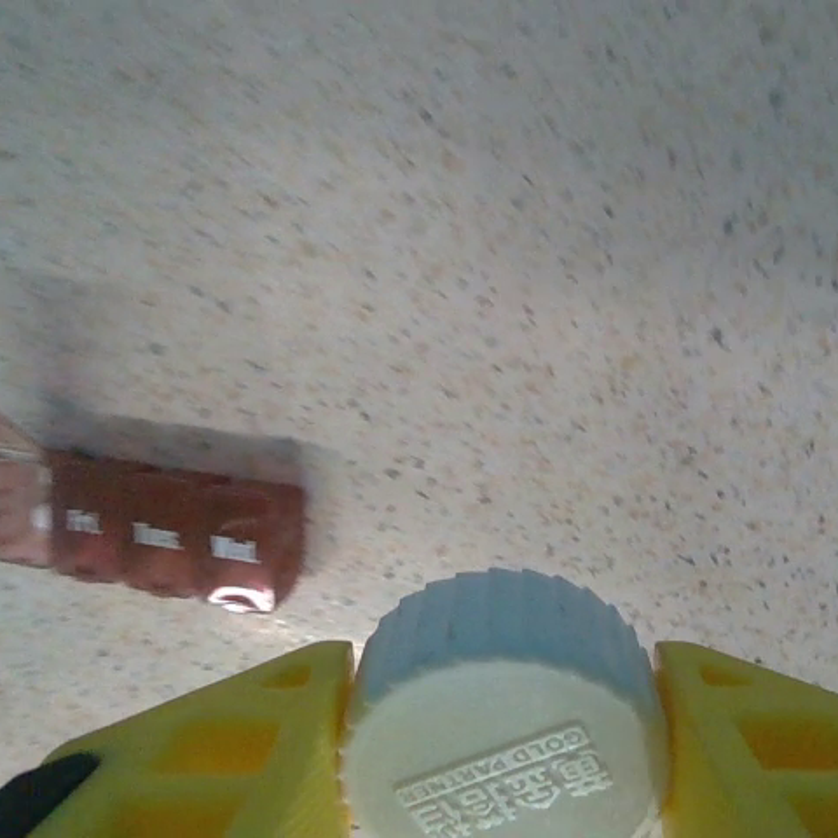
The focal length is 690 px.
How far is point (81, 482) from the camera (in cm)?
22.8
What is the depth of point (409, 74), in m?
0.212
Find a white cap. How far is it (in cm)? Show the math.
Pixel: (507, 720)
Opposite edges: (350, 704), (659, 704)
Apparent span = 659 - 350 = 309 px
Actual span ~ 3.5 cm
Depth = focal length * actual span / apparent span = 690 * 3.5 / 309 = 7.8 cm
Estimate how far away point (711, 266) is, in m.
0.199
